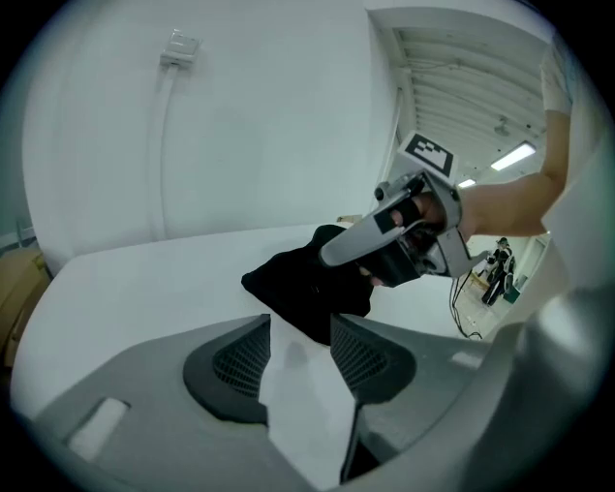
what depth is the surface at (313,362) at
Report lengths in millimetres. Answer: Roughly 156 mm from the viewpoint.
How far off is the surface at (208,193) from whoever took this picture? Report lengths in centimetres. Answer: Its depth is about 37.5 cm.
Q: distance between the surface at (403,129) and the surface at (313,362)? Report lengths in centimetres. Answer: It's about 349.8 cm.
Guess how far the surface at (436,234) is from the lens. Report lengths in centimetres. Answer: The surface at (436,234) sits about 12.0 cm away.
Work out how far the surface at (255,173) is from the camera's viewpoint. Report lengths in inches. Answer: Its depth is about 18.3 in.
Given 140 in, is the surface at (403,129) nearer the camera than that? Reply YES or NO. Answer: YES
